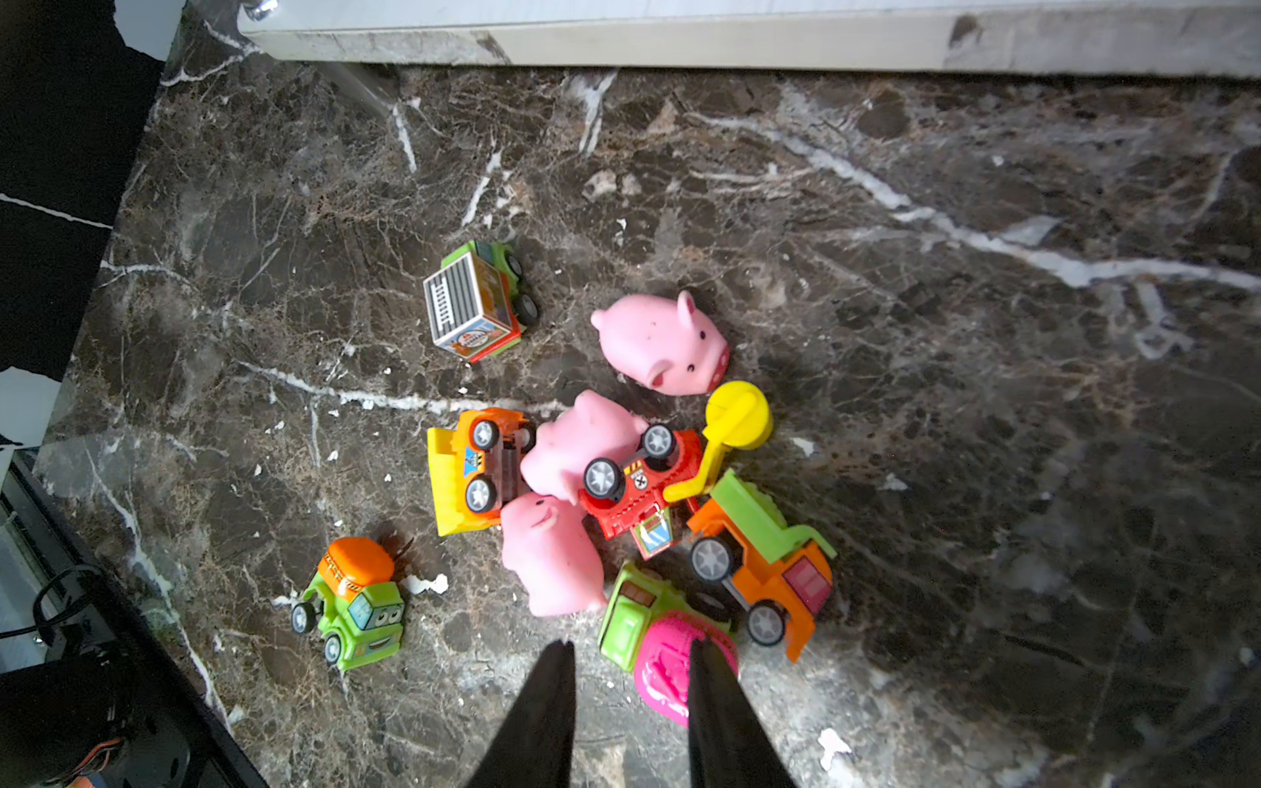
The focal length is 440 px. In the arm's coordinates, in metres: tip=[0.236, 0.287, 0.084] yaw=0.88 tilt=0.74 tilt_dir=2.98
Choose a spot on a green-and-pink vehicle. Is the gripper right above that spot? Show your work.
Green-and-pink vehicle: at (655, 628)
Spot straight below the gripper: (704, 591)
Error right in the picture: about -0.009 m
Error up in the picture: about -0.006 m
Picture right, in the arm's axes = (cos(yaw), sin(yaw)) = (cos(0.88), sin(0.88)) = (0.637, 0.771)
Picture up, in the arm's axes = (-sin(yaw), cos(yaw)) = (-0.771, 0.637)
Move = error right * picture right + error up * picture up = -0.009 * (0.637, 0.771) + (-0.006) * (-0.771, 0.637) = (-0.001, -0.011) m
Goal = tip + move = (0.236, 0.287) + (-0.001, -0.011) = (0.235, 0.276) m
Length of the move = sqrt((-0.001)^2 + (-0.011)^2) = 0.011 m
Lined up (within 0.02 m)? 0.011 < 0.02, so yes
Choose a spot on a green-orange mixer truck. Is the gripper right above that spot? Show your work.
Green-orange mixer truck: at (354, 599)
Spot straight below the gripper: (704, 591)
Error right in the picture: about -0.153 m
Error up in the picture: about -0.015 m
Picture right, in the arm's axes = (cos(yaw), sin(yaw)) = (cos(0.88), sin(0.88)) = (0.637, 0.771)
Picture up, in the arm's axes = (-sin(yaw), cos(yaw)) = (-0.771, 0.637)
Move = error right * picture right + error up * picture up = -0.153 * (0.637, 0.771) + (-0.015) * (-0.771, 0.637) = (-0.086, -0.128) m
Goal = tip + move = (0.236, 0.287) + (-0.086, -0.128) = (0.150, 0.159) m
Length of the move = sqrt((-0.086)^2 + (-0.128)^2) = 0.154 m
Lined up (within 0.02 m)? 0.154 >= 0.02, so no
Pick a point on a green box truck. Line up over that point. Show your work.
Green box truck: at (478, 299)
Spot straight below the gripper: (704, 591)
Error right in the picture: about -0.079 m
Error up in the picture: about 0.100 m
Picture right, in the arm's axes = (cos(yaw), sin(yaw)) = (cos(0.88), sin(0.88)) = (0.637, 0.771)
Picture up, in the arm's axes = (-sin(yaw), cos(yaw)) = (-0.771, 0.637)
Move = error right * picture right + error up * picture up = -0.079 * (0.637, 0.771) + 0.100 * (-0.771, 0.637) = (-0.127, 0.003) m
Goal = tip + move = (0.236, 0.287) + (-0.127, 0.003) = (0.109, 0.290) m
Length of the move = sqrt((-0.127)^2 + 0.003^2) = 0.127 m
Lined up already (within 0.02 m)? 0.127 >= 0.02, so no
